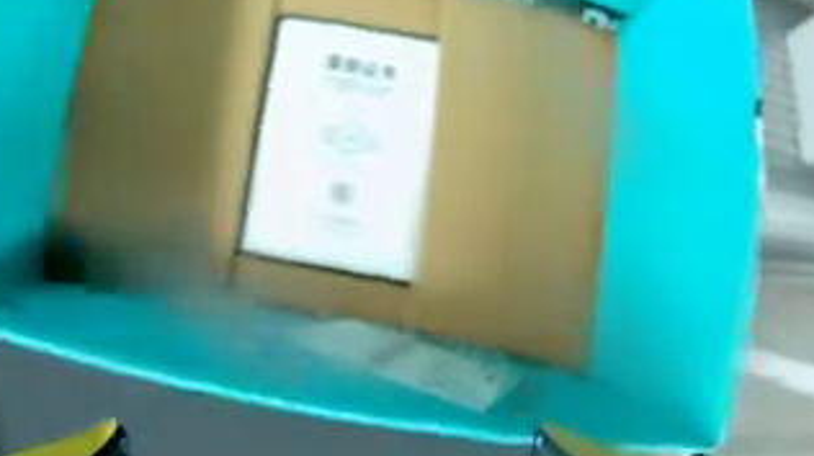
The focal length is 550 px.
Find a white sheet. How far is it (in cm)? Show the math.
Position in the image: (346, 153)
Edges: (326, 270), (366, 28)
Span in pixels = √((366 − 326)² + (270 − 28)²) = 245 px
Real span ≈ 16.4 cm
Depth = focal length × real span ÷ span in pixels = 550 × 16.4 ÷ 245 = 36.8 cm
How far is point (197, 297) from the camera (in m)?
0.350
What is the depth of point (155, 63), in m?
0.349
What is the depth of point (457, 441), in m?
0.355
